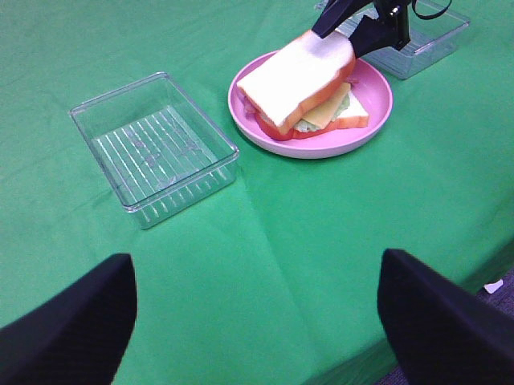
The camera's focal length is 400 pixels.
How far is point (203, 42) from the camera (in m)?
0.67
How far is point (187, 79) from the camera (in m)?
0.60
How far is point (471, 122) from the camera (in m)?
0.51
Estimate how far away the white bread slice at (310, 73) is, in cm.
47.5
